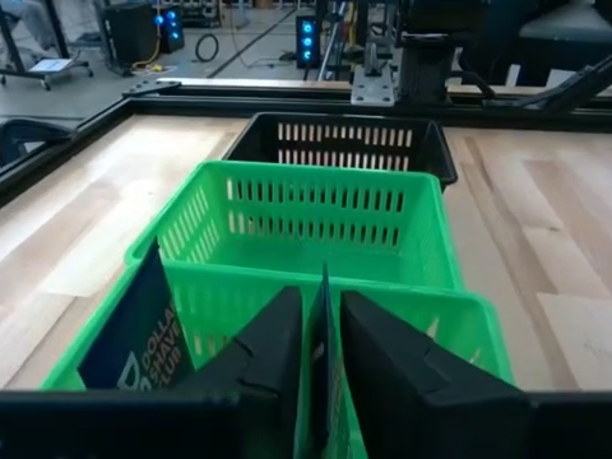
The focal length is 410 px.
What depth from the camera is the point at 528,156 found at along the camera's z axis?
41.7 centimetres

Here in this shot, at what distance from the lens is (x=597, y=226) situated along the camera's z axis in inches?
12.36

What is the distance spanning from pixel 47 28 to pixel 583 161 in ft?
15.885

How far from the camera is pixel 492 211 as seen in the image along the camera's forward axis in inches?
13.01

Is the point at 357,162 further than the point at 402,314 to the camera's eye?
Yes

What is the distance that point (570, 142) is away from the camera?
17.47 inches

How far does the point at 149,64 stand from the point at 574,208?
14.978ft

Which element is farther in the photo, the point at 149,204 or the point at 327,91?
the point at 327,91

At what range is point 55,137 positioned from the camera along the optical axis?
0.398 meters

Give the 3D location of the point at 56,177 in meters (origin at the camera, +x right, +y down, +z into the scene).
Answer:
(-0.237, -0.049, 0.378)

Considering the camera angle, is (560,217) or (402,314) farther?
(560,217)

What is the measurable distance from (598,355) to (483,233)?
110mm

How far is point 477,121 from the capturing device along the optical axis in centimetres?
47.6

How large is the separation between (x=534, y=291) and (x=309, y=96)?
380 mm

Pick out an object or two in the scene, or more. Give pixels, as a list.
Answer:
- dark tube (320, 334)

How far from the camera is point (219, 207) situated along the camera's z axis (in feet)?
0.921

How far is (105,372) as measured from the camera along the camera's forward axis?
3.49 inches

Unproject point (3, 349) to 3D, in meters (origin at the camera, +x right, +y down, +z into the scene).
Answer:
(-0.164, 0.065, 0.211)
